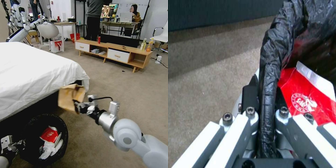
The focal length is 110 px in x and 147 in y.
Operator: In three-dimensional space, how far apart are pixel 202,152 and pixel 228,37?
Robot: approx. 60.8 cm
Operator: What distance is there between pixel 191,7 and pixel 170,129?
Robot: approx. 29.8 cm
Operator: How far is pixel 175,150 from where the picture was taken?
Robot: approx. 36.0 cm
